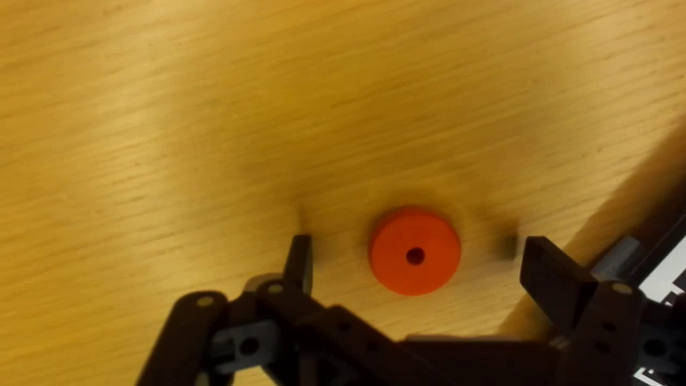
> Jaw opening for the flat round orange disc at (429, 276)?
roughly 0.036m
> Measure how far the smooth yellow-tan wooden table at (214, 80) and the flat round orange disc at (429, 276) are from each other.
roughly 0.110m
